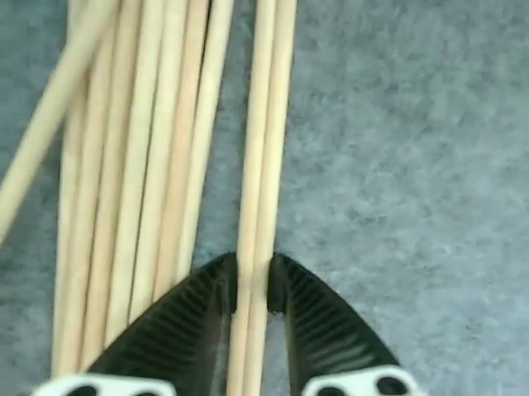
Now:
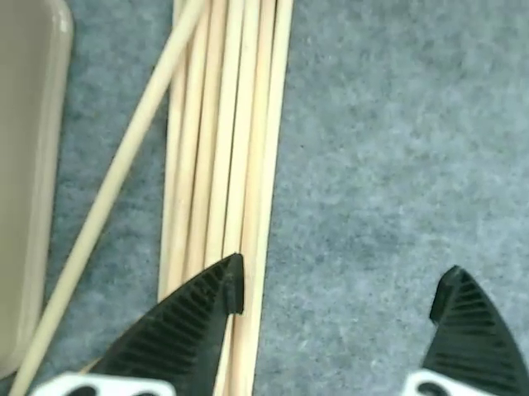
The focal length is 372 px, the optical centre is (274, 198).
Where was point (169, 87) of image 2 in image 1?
[63, 121]
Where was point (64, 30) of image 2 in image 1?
out of view
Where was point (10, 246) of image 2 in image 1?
out of view
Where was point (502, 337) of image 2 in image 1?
on the gripper
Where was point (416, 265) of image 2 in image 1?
hidden
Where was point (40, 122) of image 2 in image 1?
out of view
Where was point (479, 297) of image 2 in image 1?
on the gripper
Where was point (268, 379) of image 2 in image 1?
out of view
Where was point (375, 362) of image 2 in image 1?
out of view
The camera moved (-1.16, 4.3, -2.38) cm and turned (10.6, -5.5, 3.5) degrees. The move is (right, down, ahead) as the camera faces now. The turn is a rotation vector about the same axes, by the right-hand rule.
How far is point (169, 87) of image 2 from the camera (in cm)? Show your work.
Same point in image 1: (63, 121)
Lens distortion: small
Corrected for the turn = (63, 121) rotated by (-10.6, 5.5, -3.5) degrees = (109, 204)
Disparity in y = 204 − 87 = 117 px
Pixels from centre = 204 − 198 = 6 px
Depth = (focal length × move down − pixels from centre × move ahead) ÷ disparity = (372 × 4.3 − 6 × (-2.38)) ÷ 117 = (1599.6 − (-14.28)) ÷ 117 = 1613.88 ÷ 117 = 13.8 cm
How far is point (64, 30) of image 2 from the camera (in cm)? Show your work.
Same point in image 1: out of view, so can't triangulate
Estimated depth ≈ 14.0 cm
